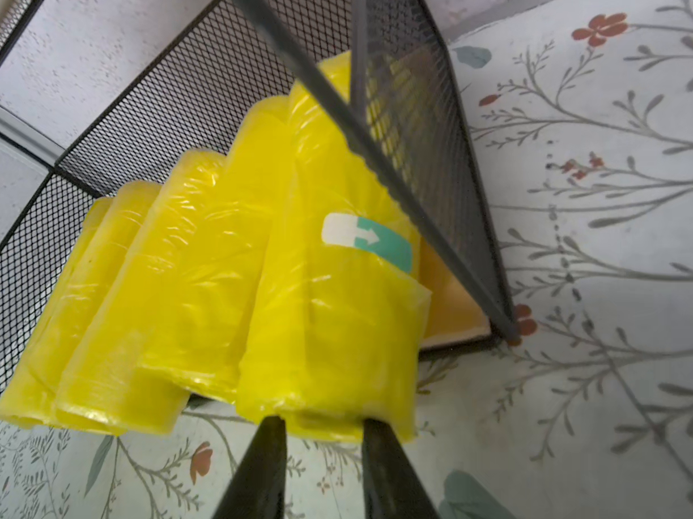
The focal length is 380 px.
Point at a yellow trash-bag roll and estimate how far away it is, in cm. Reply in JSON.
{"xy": [204, 309], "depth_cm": 14.3}
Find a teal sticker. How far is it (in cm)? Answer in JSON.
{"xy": [347, 231], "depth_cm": 10.3}
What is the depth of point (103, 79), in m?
0.419
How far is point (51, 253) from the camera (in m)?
0.290
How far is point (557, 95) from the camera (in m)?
0.160
